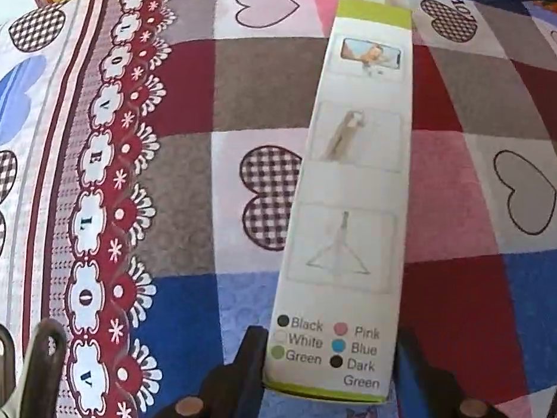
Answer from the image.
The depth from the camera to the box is thirteen centimetres.
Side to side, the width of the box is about four centimetres.
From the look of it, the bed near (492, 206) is twenty centimetres from the camera.
